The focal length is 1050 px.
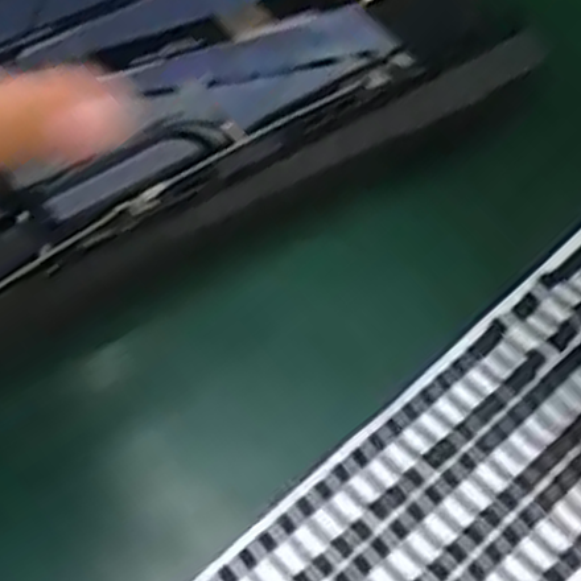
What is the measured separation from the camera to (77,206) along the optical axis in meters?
0.32

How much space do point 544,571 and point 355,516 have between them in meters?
0.05

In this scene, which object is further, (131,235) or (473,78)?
(473,78)

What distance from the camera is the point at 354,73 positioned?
1.140 feet

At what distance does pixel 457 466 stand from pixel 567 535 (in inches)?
1.28

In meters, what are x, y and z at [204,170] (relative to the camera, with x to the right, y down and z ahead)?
(-0.027, -0.037, 0.323)

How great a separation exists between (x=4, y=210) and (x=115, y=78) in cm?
6.0

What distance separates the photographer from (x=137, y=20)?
1.186ft

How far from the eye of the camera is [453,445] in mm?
303

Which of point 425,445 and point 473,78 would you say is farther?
point 473,78

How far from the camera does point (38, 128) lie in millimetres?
196

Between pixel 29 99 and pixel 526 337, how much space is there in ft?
0.60

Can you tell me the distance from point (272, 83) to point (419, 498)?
14.1 centimetres

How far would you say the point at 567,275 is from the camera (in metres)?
0.34

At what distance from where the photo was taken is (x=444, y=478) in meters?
0.30

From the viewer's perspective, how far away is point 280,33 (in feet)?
1.18

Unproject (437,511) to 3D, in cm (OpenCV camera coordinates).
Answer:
(3.9, 5.9, 29.3)

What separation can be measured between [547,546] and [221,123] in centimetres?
15.6

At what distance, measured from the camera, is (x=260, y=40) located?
357 mm

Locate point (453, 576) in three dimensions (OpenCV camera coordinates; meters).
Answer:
(0.042, 0.073, 0.284)
